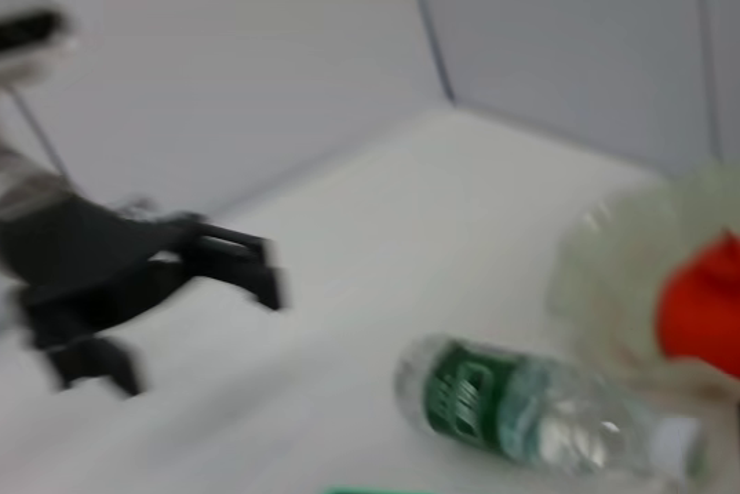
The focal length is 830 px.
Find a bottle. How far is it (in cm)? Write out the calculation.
Location: (532, 410)
Edge pixels: (399, 362), (702, 469)
Apparent size = sqrt((702 - 399)^2 + (469 - 362)^2) = 321 px
True size ≈ 18.0 cm
Distance = focal length * true size / apparent size = 830 * 18.0 / 321 = 46.5 cm
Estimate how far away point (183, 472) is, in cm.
56.7
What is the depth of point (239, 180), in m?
0.887
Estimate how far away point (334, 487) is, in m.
0.510
